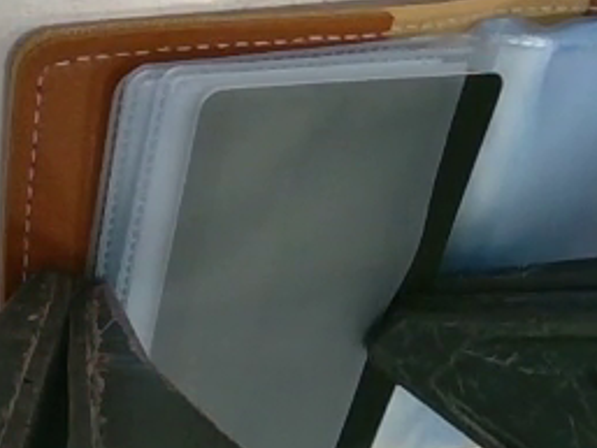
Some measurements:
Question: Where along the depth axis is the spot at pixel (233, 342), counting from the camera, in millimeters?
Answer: 168

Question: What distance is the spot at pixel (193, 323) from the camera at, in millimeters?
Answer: 160

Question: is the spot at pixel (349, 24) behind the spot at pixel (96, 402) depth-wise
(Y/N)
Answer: Y

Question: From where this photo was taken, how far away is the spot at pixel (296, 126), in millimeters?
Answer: 151

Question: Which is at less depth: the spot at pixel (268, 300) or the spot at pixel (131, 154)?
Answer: spot at pixel (131, 154)

